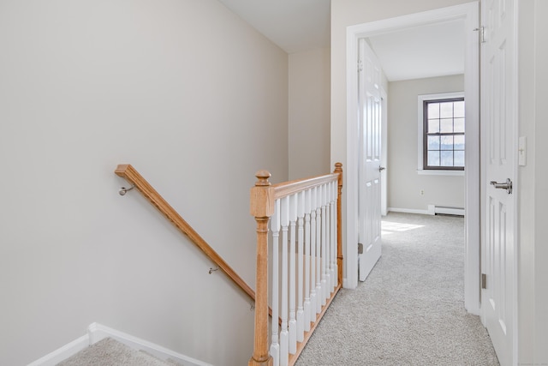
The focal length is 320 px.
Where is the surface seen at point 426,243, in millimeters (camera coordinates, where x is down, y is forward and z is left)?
(736, 3832, -1850)

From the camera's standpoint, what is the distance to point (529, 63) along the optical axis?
3.73ft

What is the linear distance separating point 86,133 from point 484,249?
8.08ft

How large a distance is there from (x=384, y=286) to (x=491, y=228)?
1.02 m

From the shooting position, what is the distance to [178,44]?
235 cm

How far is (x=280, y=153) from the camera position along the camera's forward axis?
391 centimetres

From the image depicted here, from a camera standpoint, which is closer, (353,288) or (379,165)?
(353,288)

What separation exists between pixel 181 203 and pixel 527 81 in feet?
6.89

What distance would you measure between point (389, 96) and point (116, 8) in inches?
201

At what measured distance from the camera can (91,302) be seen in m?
1.70

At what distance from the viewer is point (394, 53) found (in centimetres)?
426

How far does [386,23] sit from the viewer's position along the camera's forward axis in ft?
7.86

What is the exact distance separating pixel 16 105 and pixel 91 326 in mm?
1158

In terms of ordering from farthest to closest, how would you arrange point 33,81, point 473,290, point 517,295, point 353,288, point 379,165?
1. point 379,165
2. point 353,288
3. point 473,290
4. point 33,81
5. point 517,295

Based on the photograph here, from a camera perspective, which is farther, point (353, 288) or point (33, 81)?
point (353, 288)

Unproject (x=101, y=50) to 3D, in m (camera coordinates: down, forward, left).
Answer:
(-0.75, 1.78, 0.97)

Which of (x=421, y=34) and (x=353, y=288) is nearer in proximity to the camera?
(x=353, y=288)

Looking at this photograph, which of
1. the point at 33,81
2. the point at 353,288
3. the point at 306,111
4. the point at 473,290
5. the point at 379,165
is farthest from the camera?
the point at 306,111

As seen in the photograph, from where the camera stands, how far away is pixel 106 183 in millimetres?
1799

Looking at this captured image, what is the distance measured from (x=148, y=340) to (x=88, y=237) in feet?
2.63

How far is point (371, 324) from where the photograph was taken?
2.02 meters

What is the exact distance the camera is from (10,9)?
4.58 ft

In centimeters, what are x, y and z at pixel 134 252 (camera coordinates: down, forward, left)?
(43, 196, 87)
